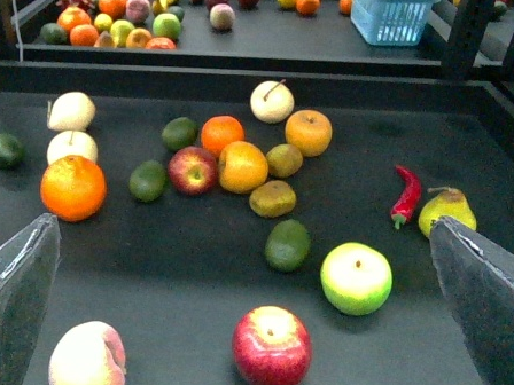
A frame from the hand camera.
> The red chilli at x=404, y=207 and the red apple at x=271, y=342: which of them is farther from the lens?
red chilli
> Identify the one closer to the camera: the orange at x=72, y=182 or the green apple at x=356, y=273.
green apple
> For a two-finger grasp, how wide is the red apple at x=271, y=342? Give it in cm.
8.1
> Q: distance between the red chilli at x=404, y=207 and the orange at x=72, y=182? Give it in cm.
49.8
